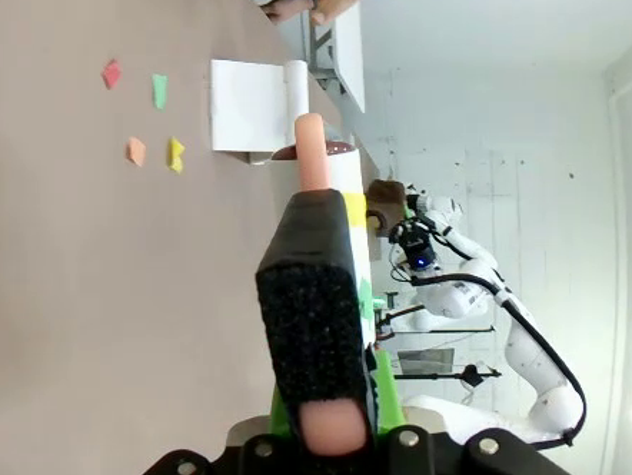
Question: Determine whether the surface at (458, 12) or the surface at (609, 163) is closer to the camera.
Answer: The surface at (458, 12).

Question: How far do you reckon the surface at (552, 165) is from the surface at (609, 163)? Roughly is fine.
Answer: About 0.5 meters.

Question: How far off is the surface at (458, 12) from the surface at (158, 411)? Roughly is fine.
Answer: About 3.2 meters.

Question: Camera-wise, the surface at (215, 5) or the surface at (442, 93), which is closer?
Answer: The surface at (215, 5).

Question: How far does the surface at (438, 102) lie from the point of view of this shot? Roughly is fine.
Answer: About 3.9 meters.

